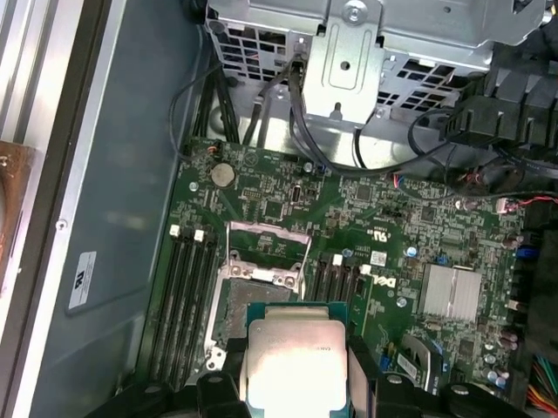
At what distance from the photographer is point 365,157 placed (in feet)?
1.034

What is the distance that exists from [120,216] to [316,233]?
15.7cm

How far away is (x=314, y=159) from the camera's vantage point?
10.84 inches

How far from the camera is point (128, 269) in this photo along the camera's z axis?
0.243 m

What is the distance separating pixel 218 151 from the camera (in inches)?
11.78

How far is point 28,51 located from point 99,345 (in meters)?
0.293

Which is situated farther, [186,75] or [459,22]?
[186,75]

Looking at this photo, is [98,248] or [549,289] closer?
[98,248]

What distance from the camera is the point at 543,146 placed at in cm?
23.0

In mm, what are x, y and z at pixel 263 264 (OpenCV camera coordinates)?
(-11, 44, 296)

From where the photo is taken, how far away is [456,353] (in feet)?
0.954

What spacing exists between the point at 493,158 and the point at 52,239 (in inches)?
12.77

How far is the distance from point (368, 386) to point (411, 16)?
0.227 metres

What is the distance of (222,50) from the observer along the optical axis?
0.887ft

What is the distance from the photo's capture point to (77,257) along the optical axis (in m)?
0.177

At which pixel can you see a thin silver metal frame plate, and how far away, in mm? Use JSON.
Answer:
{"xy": [266, 252], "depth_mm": 297}

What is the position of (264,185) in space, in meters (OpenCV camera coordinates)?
(-0.011, -0.023, 0.301)

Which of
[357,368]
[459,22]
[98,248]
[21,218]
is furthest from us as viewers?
[21,218]

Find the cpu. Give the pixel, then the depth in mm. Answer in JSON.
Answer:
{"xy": [296, 355], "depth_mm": 147}

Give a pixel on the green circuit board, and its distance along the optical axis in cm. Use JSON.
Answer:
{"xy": [392, 210], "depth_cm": 29.9}
